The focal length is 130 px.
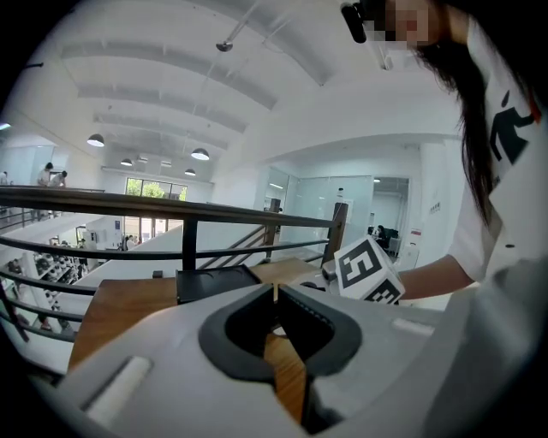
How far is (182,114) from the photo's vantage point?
2667 mm

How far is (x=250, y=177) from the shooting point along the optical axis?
361.9cm

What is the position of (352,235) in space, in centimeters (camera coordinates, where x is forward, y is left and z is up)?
(319.9, -207.9, -42.7)

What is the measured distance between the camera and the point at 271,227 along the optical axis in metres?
2.825

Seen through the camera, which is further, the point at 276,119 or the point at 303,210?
the point at 303,210

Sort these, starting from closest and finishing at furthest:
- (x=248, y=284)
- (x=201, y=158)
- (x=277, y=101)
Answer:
(x=248, y=284) → (x=277, y=101) → (x=201, y=158)

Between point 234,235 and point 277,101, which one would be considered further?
point 277,101

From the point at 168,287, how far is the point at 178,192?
20.539ft

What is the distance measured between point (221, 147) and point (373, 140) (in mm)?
4995

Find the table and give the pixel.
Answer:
(120, 308)

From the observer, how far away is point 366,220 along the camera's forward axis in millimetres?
2955

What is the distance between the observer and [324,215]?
381.9 centimetres

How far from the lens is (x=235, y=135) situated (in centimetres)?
394.3

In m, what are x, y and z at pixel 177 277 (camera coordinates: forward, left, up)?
(0.307, 0.287, -0.169)

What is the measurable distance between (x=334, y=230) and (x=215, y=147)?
526.6cm

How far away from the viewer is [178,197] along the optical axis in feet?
16.240

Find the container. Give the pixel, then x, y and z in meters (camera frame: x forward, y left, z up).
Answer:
[215,281], at (0.356, 0.186, -0.189)

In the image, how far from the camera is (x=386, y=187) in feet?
13.491

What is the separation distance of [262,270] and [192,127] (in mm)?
5190
